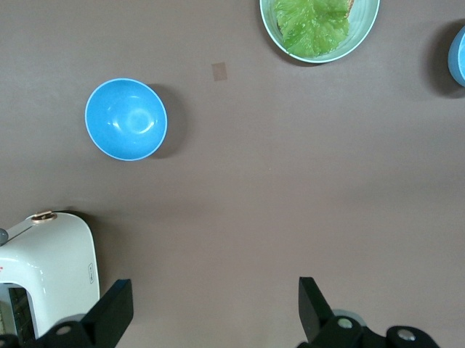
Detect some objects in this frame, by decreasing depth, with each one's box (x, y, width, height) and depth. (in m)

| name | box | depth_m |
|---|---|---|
| blue bowl | [85, 78, 82, 83] | 0.504 |
| light green bowl | [260, 0, 120, 63] | 0.475 |
| green lettuce | [274, 0, 75, 57] | 0.462 |
| white toaster | [0, 211, 100, 133] | 0.429 |

